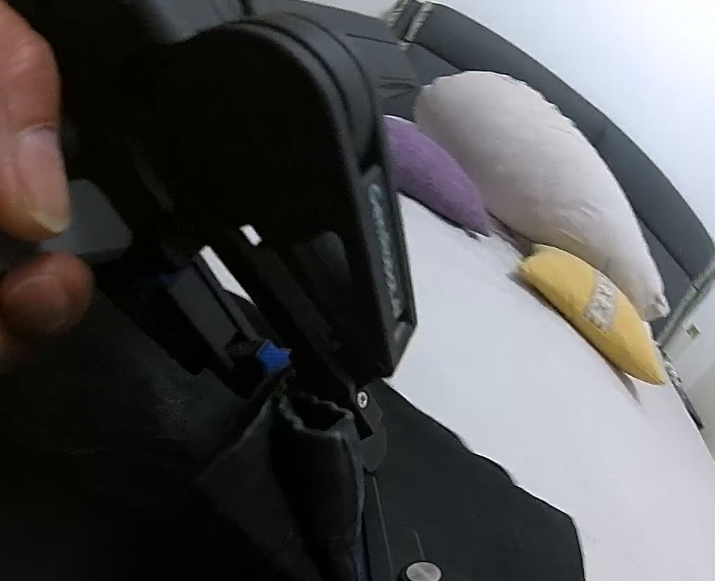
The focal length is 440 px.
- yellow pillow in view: true
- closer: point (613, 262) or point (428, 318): point (428, 318)
